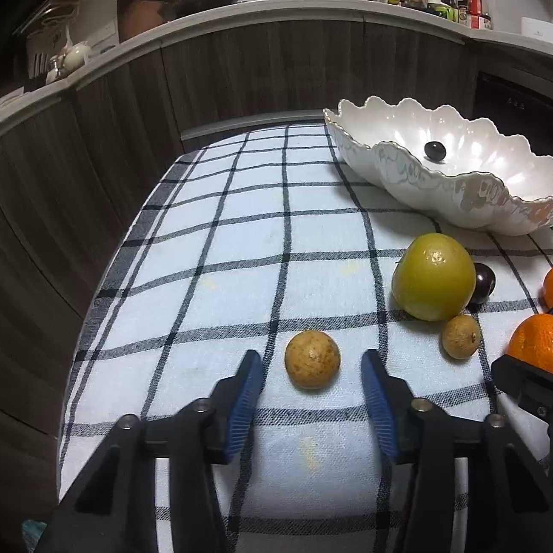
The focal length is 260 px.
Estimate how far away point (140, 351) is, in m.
0.13
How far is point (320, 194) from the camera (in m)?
0.23
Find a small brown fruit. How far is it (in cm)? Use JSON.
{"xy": [312, 360], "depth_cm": 10.8}
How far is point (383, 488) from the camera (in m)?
0.08
